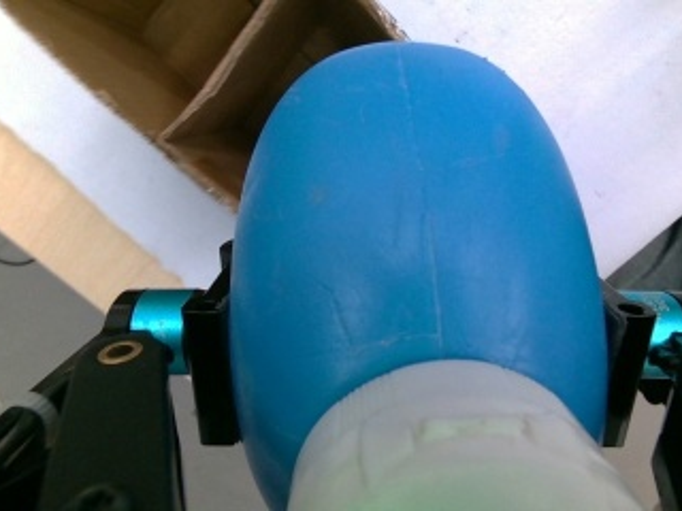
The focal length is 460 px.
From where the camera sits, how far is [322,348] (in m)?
0.067

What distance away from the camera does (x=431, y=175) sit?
73 mm

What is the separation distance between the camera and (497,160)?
0.075 metres

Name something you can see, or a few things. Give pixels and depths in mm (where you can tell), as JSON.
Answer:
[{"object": "box", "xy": [222, 96]}, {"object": "bottle", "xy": [414, 224], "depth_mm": 71}]

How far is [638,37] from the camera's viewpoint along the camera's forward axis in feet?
1.048

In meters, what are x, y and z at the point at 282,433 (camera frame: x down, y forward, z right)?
(0.026, 0.069, -0.009)

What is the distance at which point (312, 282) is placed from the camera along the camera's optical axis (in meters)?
0.070

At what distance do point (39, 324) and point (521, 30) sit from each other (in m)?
1.274

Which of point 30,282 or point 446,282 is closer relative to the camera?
point 446,282

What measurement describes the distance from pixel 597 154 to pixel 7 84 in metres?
0.446

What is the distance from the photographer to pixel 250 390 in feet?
0.241

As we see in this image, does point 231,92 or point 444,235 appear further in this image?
point 231,92

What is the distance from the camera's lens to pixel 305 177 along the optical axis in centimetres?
7.6

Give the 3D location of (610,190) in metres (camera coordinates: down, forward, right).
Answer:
(-0.051, 0.351, 0.210)

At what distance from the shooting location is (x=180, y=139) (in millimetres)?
205

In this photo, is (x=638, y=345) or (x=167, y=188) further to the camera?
(x=167, y=188)

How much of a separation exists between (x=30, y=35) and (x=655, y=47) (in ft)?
1.237

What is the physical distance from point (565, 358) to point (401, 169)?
39 mm
